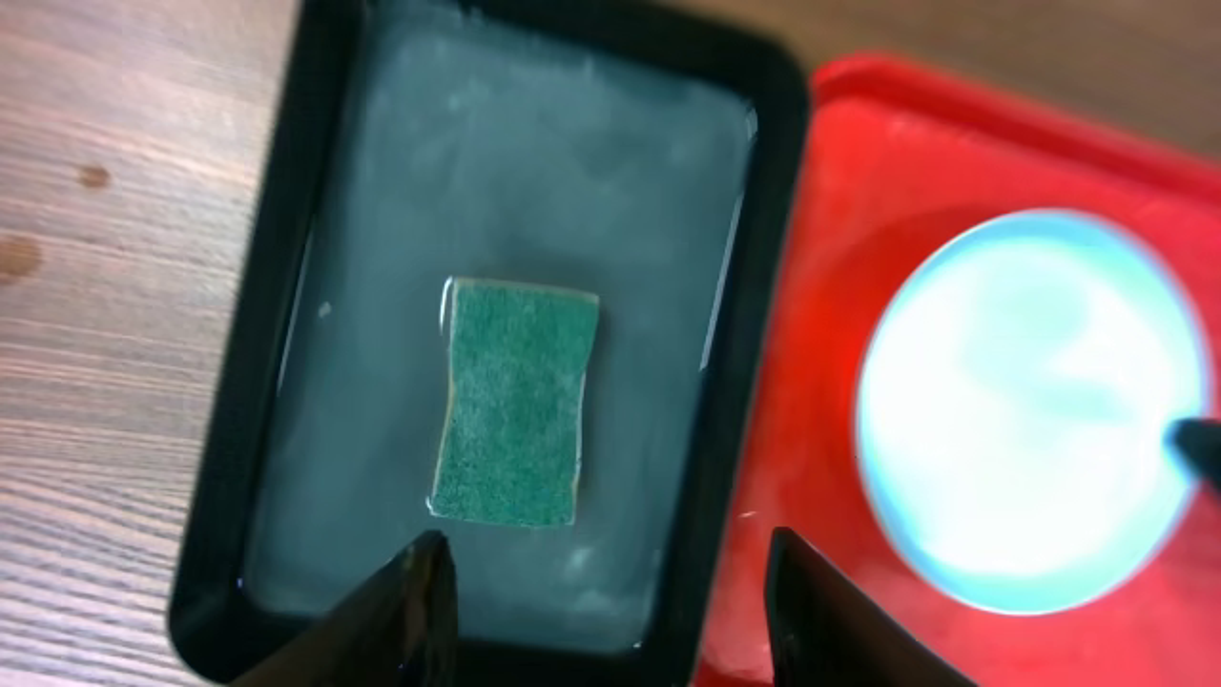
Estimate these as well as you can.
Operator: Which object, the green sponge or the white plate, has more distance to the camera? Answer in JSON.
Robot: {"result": "white plate"}
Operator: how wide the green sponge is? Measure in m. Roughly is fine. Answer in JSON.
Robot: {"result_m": 0.05}
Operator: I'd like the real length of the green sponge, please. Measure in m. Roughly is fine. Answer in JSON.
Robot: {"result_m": 0.09}
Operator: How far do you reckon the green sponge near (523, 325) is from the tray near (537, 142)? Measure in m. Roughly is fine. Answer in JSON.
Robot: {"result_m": 0.08}
